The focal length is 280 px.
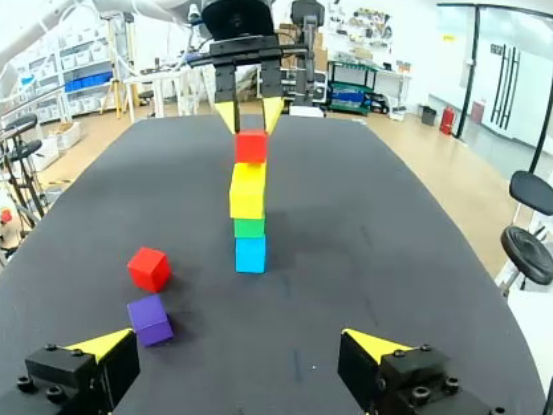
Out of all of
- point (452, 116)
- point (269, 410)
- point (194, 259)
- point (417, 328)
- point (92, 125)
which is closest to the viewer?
point (269, 410)

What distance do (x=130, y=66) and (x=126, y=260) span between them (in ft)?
13.55

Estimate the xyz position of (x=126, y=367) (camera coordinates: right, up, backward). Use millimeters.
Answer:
(-54, -58, -79)

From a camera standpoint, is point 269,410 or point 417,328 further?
point 417,328

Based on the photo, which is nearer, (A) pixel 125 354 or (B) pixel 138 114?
(A) pixel 125 354

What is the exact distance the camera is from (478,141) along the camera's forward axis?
3436 mm

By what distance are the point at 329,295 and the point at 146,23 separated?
4351 millimetres

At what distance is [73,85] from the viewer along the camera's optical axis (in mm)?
3276

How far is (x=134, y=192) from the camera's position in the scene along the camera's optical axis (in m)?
0.41

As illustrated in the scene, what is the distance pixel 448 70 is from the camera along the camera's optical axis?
3723 millimetres

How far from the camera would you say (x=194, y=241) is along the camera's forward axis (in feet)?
1.06

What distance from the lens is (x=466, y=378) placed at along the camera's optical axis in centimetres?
18.5

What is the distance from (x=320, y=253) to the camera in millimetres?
321

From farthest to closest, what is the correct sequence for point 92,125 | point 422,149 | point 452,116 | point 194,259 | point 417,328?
point 452,116
point 92,125
point 422,149
point 194,259
point 417,328

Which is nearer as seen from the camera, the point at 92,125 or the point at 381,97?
the point at 92,125

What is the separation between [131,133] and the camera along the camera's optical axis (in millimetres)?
646

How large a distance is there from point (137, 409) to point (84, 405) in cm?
15.6

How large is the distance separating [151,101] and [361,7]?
3.54m

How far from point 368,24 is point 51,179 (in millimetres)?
4763

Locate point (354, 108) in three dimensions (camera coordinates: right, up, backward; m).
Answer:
(1.175, 1.488, -3.884)

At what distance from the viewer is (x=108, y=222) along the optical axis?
0.34 m

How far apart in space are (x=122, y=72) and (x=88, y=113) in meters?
1.08

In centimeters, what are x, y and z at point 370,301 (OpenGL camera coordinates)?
(9.9, -9.4, -26.6)
